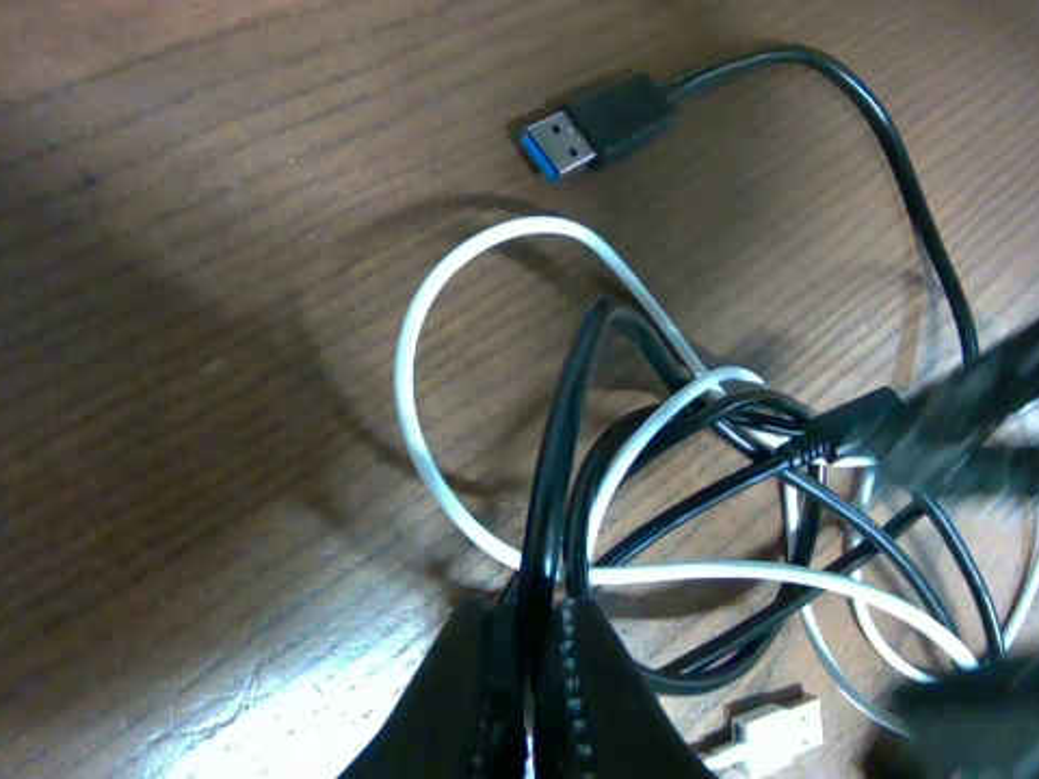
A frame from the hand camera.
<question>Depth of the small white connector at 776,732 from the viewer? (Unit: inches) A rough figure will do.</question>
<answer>About 7 inches</answer>
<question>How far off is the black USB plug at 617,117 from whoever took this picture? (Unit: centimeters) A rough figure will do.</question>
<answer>About 16 centimeters</answer>
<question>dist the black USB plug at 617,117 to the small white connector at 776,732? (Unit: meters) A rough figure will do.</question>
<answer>About 0.15 meters</answer>
